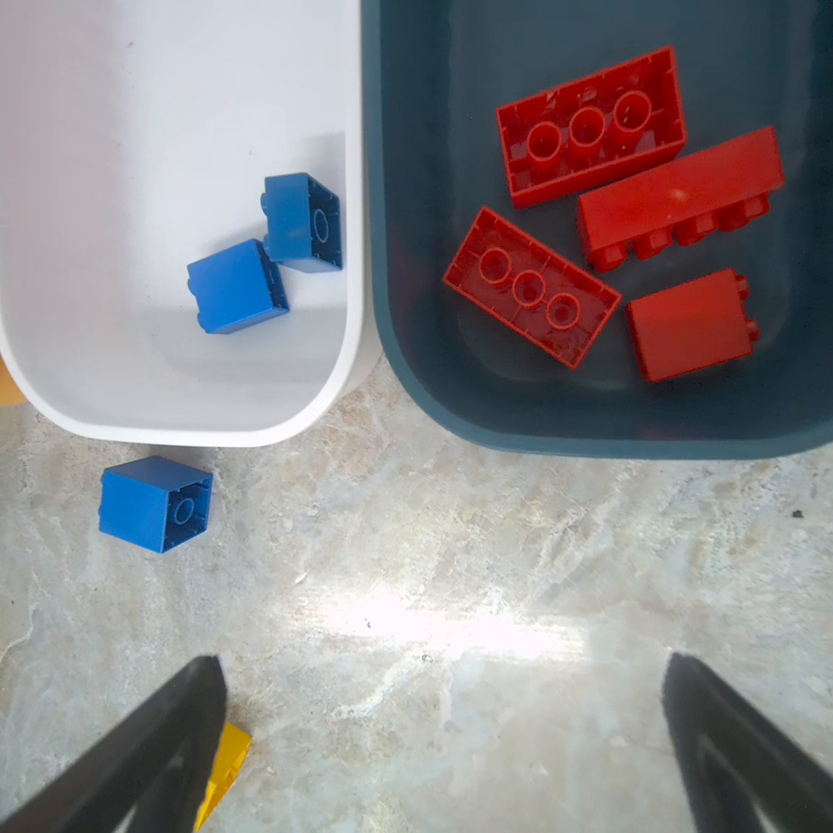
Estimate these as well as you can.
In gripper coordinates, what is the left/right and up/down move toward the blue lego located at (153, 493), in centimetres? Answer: The in-plane displacement from the gripper axis to the blue lego located at (153, 493) amounts to 13.9 cm left and 4.6 cm down.
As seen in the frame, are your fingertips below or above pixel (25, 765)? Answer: In the frame, the fingertips are above pixel (25, 765).
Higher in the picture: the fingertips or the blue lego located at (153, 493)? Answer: The blue lego located at (153, 493) is higher in the picture.
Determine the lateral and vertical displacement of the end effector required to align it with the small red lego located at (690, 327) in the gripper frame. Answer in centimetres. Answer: The gripper should go 9.7 cm right and 3.5 cm up.
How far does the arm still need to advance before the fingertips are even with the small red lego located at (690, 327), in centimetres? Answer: Around 11.3 cm to go.
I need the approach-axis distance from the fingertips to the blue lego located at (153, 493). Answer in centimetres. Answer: 12.7 cm more.
